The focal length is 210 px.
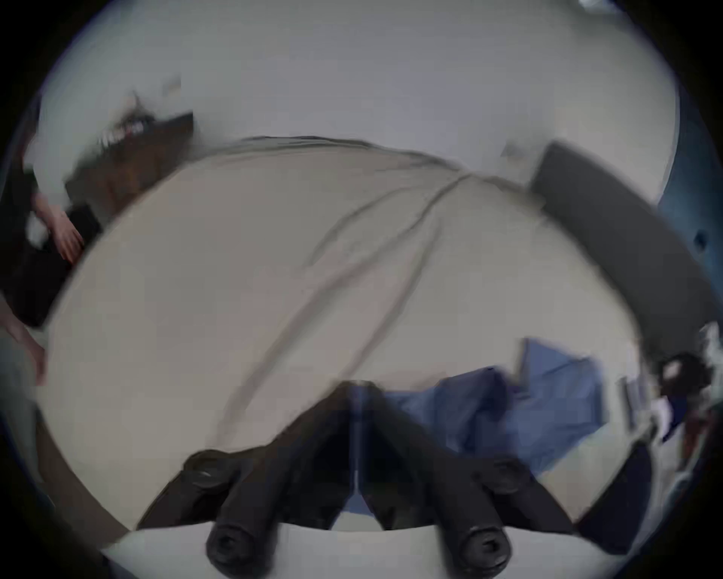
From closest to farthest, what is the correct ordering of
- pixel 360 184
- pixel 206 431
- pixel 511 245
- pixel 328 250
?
pixel 206 431 → pixel 328 250 → pixel 511 245 → pixel 360 184

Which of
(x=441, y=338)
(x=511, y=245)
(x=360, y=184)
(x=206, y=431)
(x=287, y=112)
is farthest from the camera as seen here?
(x=287, y=112)

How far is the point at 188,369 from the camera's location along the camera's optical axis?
7.77 inches

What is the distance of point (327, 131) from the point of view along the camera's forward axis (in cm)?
94.5

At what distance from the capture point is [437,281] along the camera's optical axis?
0.338 meters

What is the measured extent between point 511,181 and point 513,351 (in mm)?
1425

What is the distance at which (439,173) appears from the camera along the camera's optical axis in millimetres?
832

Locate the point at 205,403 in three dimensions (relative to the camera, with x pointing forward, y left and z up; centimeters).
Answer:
(17.7, 17.6, -12.7)

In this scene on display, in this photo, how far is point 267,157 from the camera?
0.772m

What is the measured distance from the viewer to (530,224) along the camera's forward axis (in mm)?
622

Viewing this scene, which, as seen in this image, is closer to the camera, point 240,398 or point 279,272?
point 240,398

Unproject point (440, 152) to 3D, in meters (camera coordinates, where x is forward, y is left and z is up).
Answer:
(1.024, -0.453, 0.798)

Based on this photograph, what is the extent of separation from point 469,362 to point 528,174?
1563mm

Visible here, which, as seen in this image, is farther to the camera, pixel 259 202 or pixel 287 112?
pixel 287 112

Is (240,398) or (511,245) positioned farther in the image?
(511,245)

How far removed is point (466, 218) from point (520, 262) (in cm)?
19.0

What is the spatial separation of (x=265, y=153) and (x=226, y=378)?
1.031 meters

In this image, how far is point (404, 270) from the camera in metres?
0.346

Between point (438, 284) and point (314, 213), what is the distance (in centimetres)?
30.1

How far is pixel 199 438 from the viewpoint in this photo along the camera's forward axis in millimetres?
150

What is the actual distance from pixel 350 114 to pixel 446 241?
3.158 feet

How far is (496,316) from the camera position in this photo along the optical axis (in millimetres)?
301

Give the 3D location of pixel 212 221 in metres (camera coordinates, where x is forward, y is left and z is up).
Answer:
(0.405, 0.349, 0.160)
